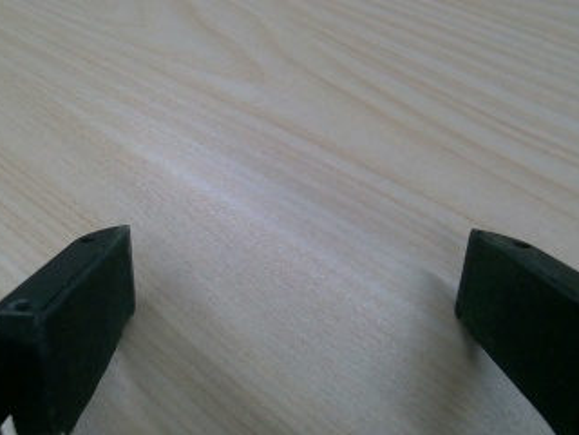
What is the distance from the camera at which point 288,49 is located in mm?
150

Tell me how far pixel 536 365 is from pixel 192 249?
81mm

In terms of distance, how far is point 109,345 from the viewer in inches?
2.91

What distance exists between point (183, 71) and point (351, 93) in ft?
0.20

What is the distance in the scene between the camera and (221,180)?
0.12 m

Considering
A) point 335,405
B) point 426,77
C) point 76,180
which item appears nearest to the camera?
point 335,405

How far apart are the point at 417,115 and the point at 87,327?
12.0 cm

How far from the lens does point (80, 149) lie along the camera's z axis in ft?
0.40

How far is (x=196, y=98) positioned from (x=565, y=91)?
131mm

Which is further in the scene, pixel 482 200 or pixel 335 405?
pixel 482 200

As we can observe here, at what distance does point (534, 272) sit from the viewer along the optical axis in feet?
0.23

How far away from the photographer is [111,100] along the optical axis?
0.13 metres

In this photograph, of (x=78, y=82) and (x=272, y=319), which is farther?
(x=78, y=82)

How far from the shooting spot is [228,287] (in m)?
0.10

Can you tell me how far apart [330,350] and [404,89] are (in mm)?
96

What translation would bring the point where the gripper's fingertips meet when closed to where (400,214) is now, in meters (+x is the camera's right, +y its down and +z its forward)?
(0.033, -0.007, 0.007)

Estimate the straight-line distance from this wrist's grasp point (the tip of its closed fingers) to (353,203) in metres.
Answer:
0.02

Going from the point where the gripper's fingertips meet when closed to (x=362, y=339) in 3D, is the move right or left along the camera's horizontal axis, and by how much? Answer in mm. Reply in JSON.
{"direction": "right", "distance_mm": 19}

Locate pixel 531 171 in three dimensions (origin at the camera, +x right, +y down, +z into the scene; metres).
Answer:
(0.076, -0.015, 0.130)

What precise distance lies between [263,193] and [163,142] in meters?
0.04

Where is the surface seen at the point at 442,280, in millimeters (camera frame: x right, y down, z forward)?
(41, 17, 111)

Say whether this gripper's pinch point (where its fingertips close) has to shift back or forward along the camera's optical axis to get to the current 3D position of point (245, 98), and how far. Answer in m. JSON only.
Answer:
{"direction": "forward", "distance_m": 0.024}

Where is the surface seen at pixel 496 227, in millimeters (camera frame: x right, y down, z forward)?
(60, 3, 120)

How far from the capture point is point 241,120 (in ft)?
0.43

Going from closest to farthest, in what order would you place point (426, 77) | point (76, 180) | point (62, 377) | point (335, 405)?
point (62, 377), point (335, 405), point (76, 180), point (426, 77)

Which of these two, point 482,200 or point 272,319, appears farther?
point 482,200

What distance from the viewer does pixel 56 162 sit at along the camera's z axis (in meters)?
0.12
